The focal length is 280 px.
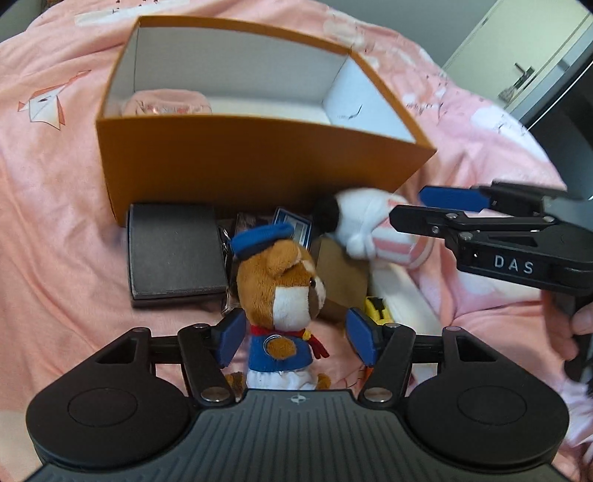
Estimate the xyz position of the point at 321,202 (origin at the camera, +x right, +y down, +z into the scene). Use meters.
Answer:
(0.022, -0.042, 0.255)

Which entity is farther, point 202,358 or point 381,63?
point 381,63

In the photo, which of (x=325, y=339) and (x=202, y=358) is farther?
(x=325, y=339)

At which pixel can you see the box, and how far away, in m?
(259, 163), 0.201 m

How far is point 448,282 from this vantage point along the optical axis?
312mm

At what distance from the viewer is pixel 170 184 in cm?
18.6

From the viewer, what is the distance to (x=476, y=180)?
329mm

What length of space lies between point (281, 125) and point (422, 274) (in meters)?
0.23

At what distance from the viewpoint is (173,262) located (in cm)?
18.6

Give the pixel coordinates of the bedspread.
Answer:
(56, 223)

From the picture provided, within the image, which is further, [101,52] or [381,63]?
[381,63]

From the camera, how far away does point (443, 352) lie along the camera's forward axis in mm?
78

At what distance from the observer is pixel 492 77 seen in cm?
157.9

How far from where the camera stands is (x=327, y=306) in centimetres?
23.7

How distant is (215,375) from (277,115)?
0.38m

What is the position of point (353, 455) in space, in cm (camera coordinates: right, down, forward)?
(1.1, 4.0, 4.2)

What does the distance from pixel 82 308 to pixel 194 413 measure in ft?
0.55

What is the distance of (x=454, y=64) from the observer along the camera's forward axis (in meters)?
1.90

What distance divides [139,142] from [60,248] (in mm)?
117
